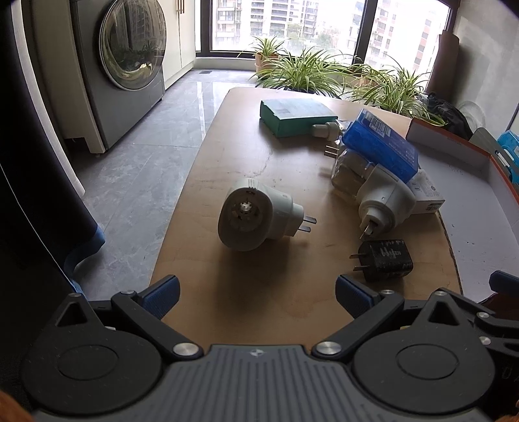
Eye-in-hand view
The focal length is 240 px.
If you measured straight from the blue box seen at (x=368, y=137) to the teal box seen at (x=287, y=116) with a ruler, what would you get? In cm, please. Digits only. 13.8
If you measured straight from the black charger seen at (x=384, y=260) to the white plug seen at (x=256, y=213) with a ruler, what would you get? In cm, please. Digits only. 10.7
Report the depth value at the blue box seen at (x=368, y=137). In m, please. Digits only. 0.210
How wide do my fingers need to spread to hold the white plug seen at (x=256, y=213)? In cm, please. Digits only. 4.5
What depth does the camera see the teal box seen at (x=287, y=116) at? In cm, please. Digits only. 31.2
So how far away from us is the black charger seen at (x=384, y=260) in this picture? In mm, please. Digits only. 170
